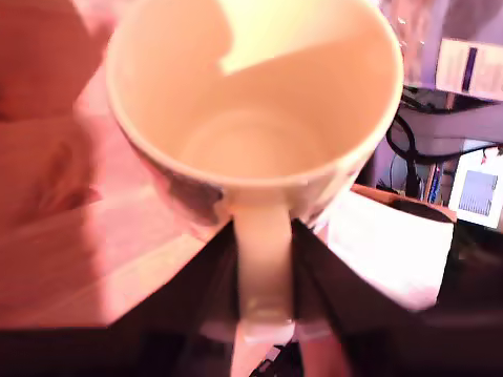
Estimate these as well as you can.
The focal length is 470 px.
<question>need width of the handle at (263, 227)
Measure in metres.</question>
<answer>Somewhere near 0.013 m.</answer>
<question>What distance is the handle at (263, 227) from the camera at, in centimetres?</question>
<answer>It's roughly 11.6 cm from the lens.</answer>
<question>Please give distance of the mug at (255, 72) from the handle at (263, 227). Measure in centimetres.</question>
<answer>Approximately 8.5 cm.</answer>
